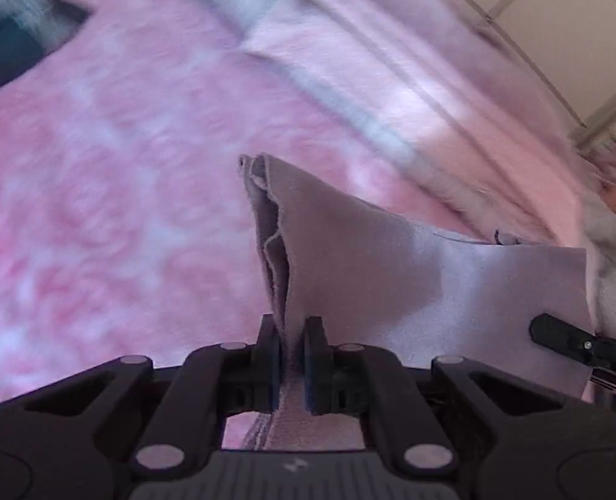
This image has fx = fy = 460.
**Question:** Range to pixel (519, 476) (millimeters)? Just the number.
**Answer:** 55

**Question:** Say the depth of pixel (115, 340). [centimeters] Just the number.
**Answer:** 33.3

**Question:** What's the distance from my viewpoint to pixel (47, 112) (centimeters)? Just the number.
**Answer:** 39.8

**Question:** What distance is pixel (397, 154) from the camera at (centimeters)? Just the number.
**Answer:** 81.6

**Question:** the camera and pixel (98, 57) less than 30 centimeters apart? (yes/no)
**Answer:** no

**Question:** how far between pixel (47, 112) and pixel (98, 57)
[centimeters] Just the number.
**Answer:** 13.8

